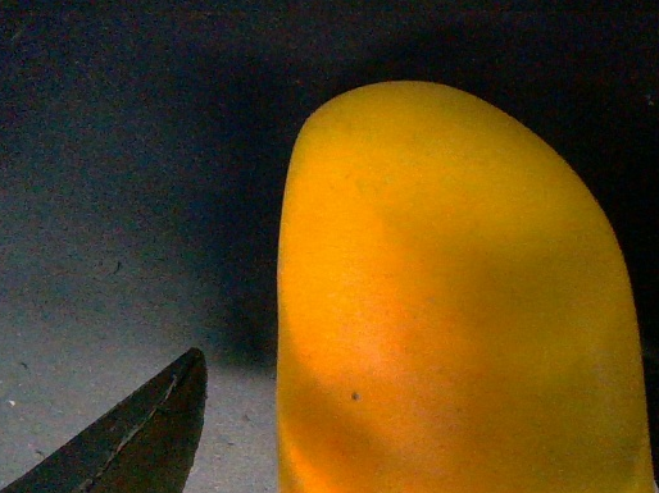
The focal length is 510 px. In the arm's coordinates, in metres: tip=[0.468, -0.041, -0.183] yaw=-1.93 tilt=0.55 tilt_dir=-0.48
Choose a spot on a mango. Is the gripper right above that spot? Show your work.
Mango: pixel (458, 264)
Where the gripper would land: (413, 371)
Gap right in the picture ≈ 0.001 m
Gap up in the picture ≈ 0.021 m
Picture right, in the arm's axes = (cos(yaw), sin(yaw)) = (cos(-1.93), sin(-1.93)) = (-0.352, -0.936)
Picture up, in the arm's axes = (-sin(yaw), cos(yaw)) = (0.936, -0.352)
Move = gap right × picture right + gap up × picture up = 0.001 × (-0.352, -0.936) + 0.021 × (0.936, -0.352) = (0.019, -0.008) m
Target = tip + move = (0.468, -0.041) + (0.019, -0.008) = (0.487, -0.049) m
Distance to move = √(0.019² + (-0.008)²) = 0.021 m
Lined up (within 0.02 m)? 0.021 ≥ 0.02, so no
